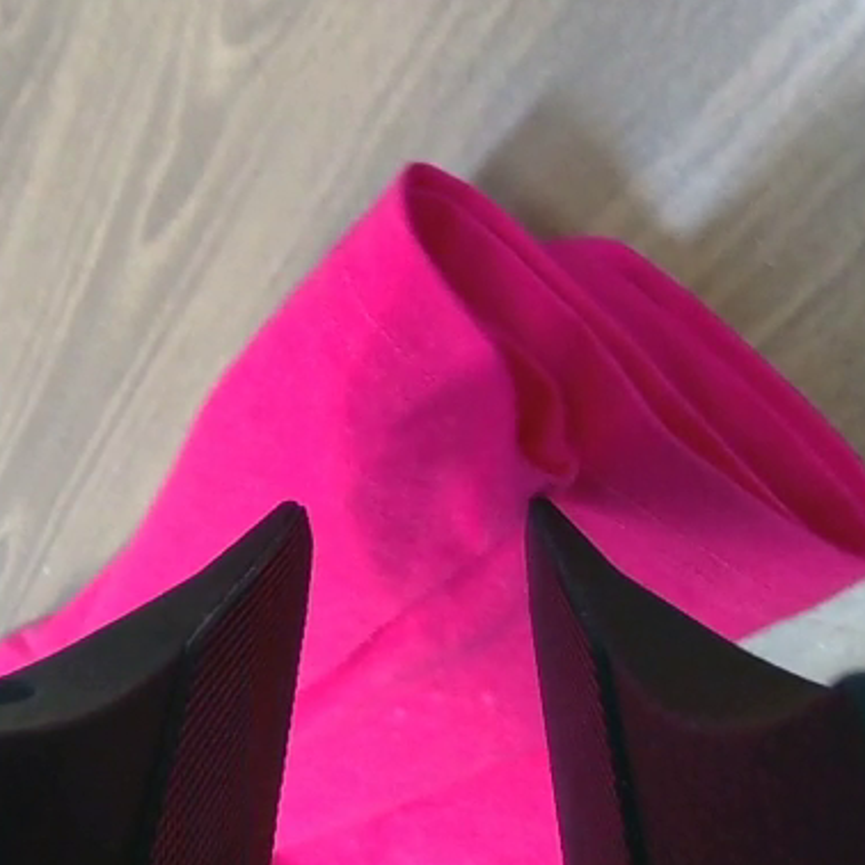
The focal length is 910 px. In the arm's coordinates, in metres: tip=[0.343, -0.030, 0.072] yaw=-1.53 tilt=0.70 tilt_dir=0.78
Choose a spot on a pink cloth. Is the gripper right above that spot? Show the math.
Pink cloth: pixel (465, 367)
Going straight down, the gripper lands at: (465, 483)
Gap right in the picture ≈ 0.002 m
Gap up in the picture ≈ 0.023 m
Picture right, in the arm's axes = (cos(yaw), sin(yaw)) = (cos(-1.53), sin(-1.53)) = (0.041, -0.999)
Picture up, in the arm's axes = (-sin(yaw), cos(yaw)) = (0.999, 0.041)
Move = gap right × picture right + gap up × picture up = 0.002 × (0.041, -0.999) + 0.023 × (0.999, 0.041) = (0.023, -0.001) m
Target = tip + move = (0.343, -0.030) + (0.023, -0.001) = (0.366, -0.031) m
Distance to move = √(0.023² + (-0.001)²) = 0.023 m
Lined up (within 0.02 m)? 0.023 ≥ 0.02, so no
